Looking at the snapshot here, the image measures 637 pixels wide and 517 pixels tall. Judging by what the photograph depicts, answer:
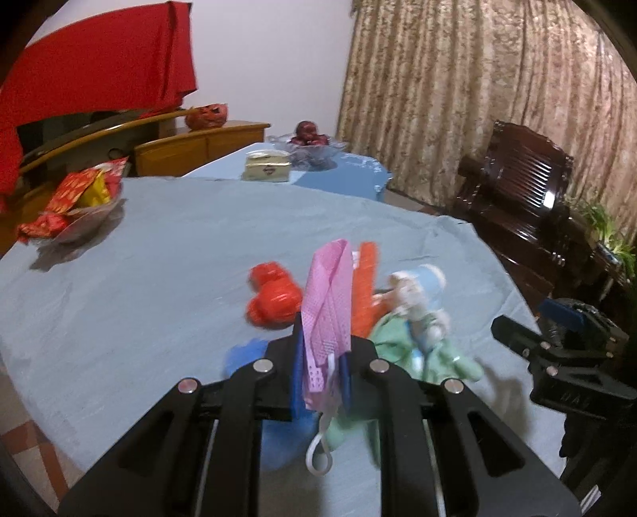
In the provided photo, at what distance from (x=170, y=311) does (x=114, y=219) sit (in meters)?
0.359

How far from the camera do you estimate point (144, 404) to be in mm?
149

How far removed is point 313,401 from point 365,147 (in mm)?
2520

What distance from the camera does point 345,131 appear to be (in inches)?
92.01

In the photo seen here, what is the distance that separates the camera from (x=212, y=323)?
9.49 inches

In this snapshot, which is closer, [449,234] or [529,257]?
[449,234]

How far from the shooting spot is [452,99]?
152.6 cm

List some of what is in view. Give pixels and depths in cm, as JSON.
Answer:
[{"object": "red bag", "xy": [273, 300], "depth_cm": 23.3}, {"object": "pink face mask", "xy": [327, 302], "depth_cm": 11.2}]

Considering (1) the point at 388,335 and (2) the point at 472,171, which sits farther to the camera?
(2) the point at 472,171

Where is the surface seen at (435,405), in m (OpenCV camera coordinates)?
(0.037, 0.046, 0.063)

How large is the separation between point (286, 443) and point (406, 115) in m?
2.397

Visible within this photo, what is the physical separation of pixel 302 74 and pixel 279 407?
2.345 meters

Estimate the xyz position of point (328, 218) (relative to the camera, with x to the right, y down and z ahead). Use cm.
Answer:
(1.4, -8.0, 46.0)

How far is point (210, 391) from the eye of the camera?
0.226 feet

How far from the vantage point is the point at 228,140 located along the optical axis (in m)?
1.186

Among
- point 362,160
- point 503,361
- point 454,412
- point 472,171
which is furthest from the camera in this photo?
point 472,171

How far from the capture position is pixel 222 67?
3.869 ft

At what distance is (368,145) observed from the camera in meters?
2.237
